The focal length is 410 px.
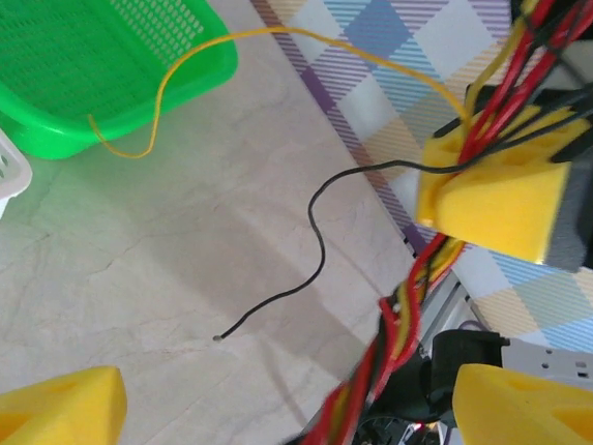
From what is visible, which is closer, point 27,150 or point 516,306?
point 27,150

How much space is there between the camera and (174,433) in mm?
326

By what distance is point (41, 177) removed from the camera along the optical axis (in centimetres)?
34.8

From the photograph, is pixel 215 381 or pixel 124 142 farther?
pixel 124 142

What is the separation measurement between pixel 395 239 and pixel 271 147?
0.259 meters

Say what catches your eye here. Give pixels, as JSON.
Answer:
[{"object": "cables", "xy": [401, 330]}]

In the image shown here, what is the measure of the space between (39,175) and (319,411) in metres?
0.356

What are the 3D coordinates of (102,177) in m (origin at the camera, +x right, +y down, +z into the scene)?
(-0.186, -0.043, 0.385)

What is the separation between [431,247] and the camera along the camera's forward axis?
0.482 feet

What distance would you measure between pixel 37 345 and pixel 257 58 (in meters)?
0.510

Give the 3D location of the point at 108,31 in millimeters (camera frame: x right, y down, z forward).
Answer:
(-216, -219, 461)

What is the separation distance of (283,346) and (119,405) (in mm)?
357

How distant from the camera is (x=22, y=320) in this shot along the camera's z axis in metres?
0.293

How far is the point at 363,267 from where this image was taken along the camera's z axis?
582mm

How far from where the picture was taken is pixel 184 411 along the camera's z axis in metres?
0.339

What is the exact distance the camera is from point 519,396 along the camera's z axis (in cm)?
7.3

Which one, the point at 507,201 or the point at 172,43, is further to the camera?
the point at 172,43

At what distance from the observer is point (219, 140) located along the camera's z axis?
509mm
